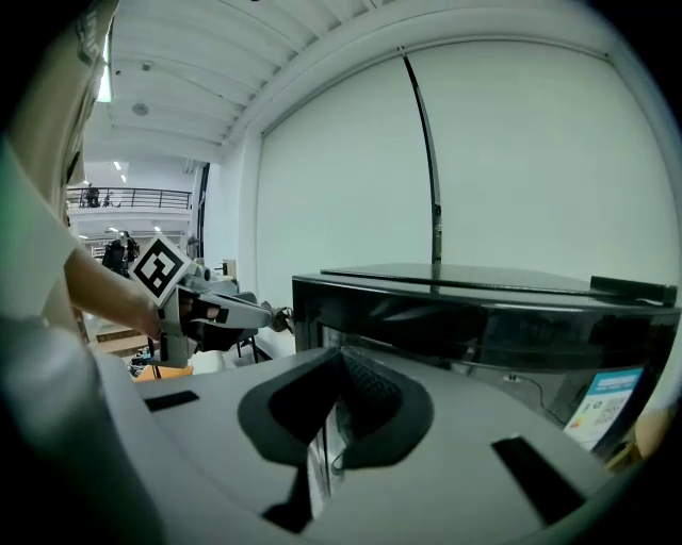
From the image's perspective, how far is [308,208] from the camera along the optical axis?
3.747ft

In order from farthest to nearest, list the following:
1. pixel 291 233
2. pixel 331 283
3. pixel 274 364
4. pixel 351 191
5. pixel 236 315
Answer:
1. pixel 291 233
2. pixel 351 191
3. pixel 236 315
4. pixel 331 283
5. pixel 274 364

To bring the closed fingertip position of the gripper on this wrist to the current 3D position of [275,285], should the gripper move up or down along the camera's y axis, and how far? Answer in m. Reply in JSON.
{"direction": "down", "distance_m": 0.115}

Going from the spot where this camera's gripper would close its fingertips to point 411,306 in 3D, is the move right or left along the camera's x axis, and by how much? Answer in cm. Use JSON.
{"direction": "right", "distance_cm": 5.5}

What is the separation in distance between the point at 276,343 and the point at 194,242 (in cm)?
610.8

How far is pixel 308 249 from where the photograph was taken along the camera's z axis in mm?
1168

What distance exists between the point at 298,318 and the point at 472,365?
15.2 cm

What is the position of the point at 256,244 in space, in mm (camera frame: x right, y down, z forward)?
(-952, -267, 1653)

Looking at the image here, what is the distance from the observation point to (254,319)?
0.200 meters

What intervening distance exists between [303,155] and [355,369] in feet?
4.861

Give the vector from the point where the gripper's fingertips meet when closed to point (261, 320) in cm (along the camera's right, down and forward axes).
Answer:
(-10.7, 2.1, 10.1)

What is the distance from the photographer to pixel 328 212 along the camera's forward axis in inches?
40.83

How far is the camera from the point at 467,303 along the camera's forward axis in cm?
8.9

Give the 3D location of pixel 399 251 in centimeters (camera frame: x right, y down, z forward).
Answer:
(29.1, -8.5, 79.5)

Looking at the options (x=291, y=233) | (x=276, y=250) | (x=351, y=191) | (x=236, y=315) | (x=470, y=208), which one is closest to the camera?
(x=236, y=315)

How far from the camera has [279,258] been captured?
54.84 inches

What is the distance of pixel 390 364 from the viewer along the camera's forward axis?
0.251 feet

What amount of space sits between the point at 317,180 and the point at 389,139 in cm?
56.2

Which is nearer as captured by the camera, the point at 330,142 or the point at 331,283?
the point at 331,283

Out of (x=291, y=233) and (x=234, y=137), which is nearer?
(x=291, y=233)

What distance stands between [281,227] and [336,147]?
2.573 feet

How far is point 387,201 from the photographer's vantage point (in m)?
0.806

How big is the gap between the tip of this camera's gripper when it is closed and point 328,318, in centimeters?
3.0

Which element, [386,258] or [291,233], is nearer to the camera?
[386,258]

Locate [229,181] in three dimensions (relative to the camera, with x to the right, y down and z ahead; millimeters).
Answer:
(-1444, -1117, 1673)

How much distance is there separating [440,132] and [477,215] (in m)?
0.483

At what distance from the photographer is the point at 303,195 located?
45.90 inches
